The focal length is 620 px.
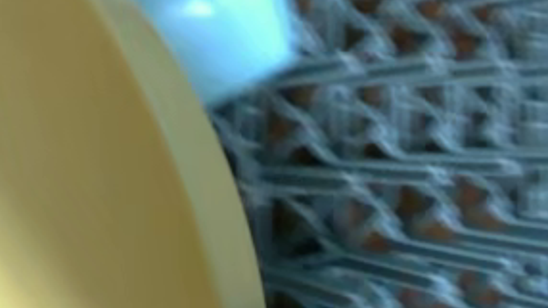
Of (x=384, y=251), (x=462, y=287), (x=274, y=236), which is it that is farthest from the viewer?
(x=462, y=287)

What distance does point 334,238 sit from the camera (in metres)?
0.371

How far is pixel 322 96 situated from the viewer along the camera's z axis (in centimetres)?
36.7

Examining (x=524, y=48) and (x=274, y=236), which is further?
(x=524, y=48)

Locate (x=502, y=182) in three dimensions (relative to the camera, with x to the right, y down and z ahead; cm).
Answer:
(16.0, 2.0, 44.7)

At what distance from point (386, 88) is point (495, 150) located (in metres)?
0.103

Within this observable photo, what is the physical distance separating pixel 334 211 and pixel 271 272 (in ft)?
0.184

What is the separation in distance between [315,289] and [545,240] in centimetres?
19.8

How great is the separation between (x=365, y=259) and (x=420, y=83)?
119mm

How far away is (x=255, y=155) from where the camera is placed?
34.1cm

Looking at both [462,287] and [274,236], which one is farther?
[462,287]

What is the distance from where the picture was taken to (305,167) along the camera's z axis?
36.0 centimetres

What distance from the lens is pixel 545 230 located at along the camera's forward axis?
462 mm

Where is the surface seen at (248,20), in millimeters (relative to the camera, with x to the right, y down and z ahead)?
(-9, -47, 220)

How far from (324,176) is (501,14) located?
0.186 meters

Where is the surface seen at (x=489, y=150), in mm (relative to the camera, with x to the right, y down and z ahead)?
(148, -3, 440)

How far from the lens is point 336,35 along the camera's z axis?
37.0cm

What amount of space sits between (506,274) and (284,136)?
21.4 cm

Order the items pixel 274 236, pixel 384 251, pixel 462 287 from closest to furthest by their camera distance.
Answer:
pixel 274 236, pixel 384 251, pixel 462 287

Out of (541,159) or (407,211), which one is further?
(541,159)

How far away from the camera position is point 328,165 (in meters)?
0.368

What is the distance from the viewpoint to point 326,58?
367 millimetres

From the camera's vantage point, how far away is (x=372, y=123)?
0.385m
